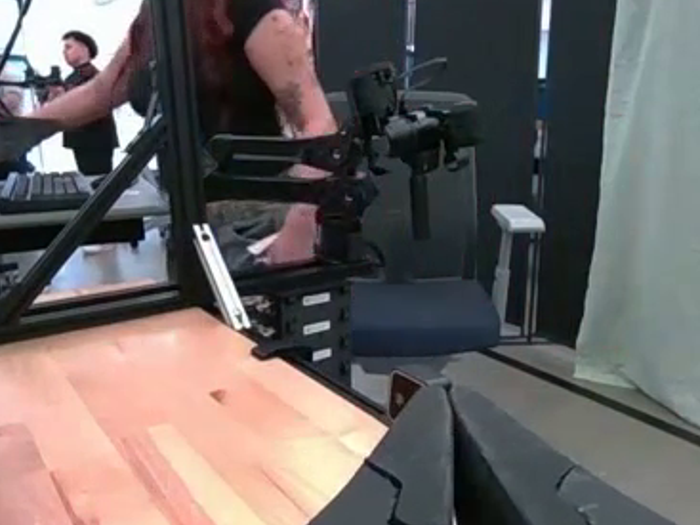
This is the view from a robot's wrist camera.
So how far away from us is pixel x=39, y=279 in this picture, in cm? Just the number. 72.4
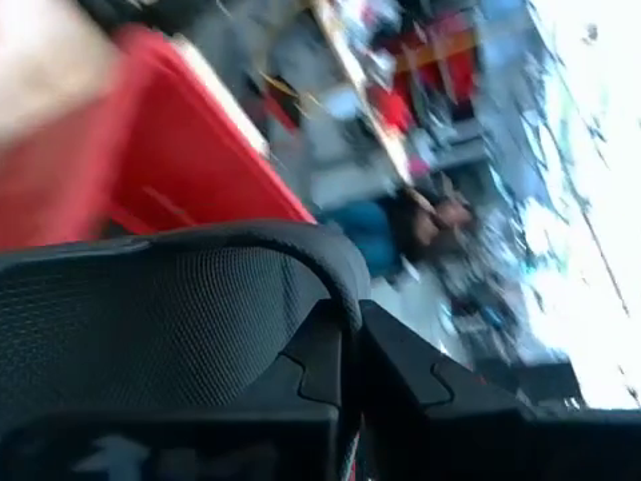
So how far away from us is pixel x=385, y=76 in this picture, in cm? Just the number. 274.4
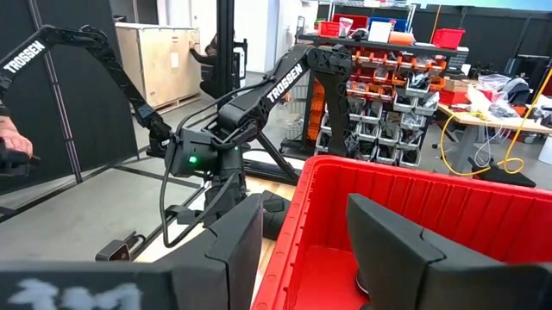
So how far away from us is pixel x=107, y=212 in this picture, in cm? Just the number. 183.3
